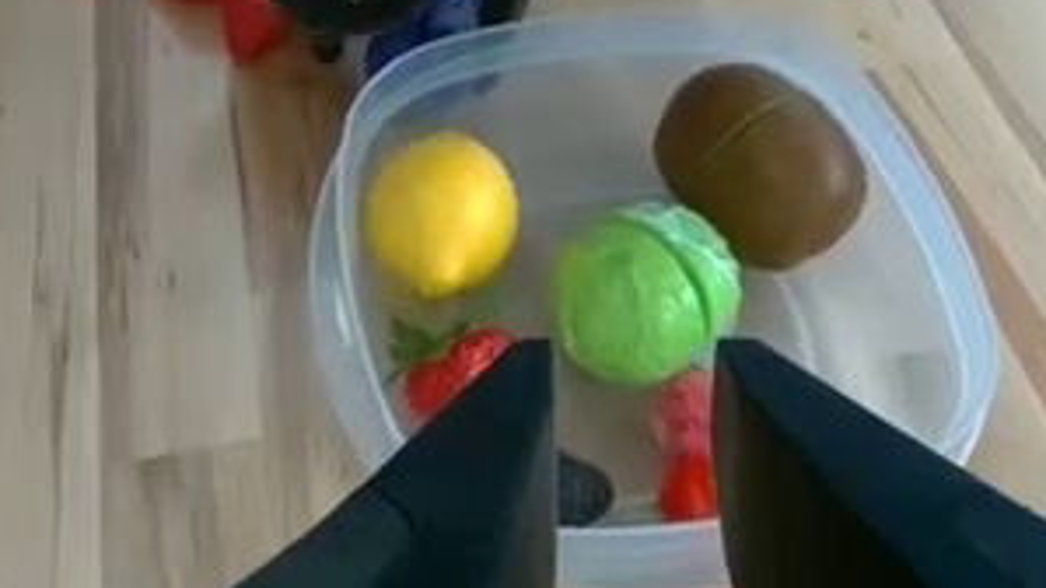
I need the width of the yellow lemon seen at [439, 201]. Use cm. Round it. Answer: roughly 4 cm
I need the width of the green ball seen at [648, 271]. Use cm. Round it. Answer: roughly 5 cm
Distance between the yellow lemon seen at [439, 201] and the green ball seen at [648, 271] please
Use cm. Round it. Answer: roughly 6 cm
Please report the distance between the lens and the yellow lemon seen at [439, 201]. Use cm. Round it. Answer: roughly 31 cm
